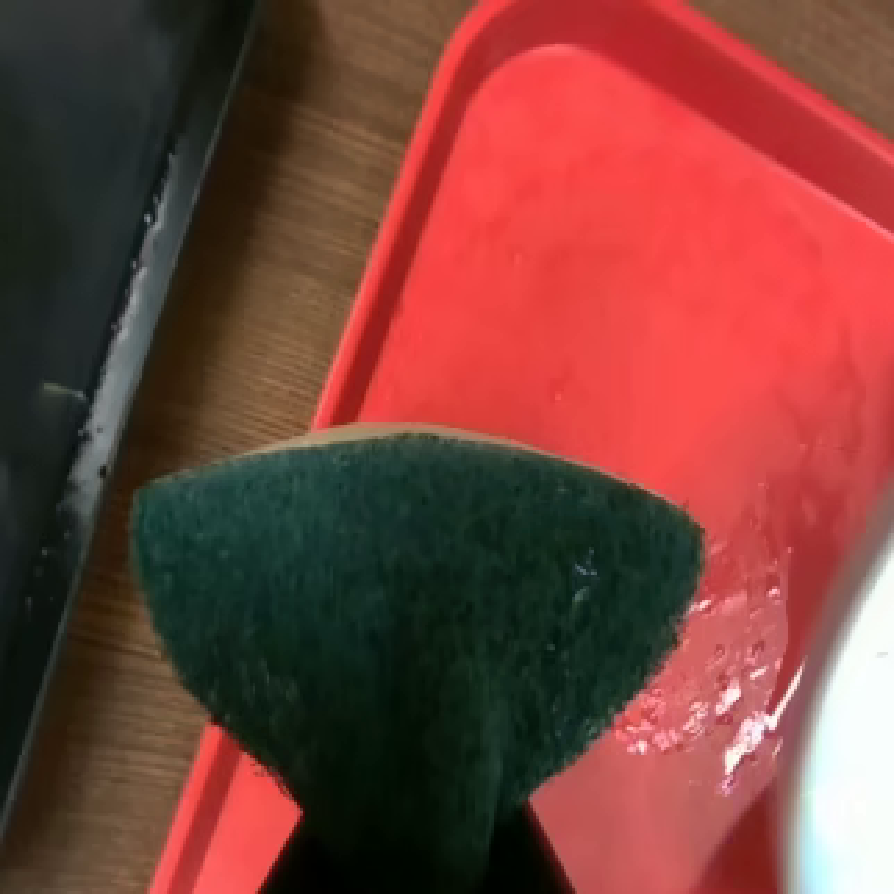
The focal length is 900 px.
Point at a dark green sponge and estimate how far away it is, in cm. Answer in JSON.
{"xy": [417, 587], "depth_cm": 7.6}
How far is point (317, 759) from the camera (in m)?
0.073
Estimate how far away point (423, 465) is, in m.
0.082
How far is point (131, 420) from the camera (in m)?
0.206
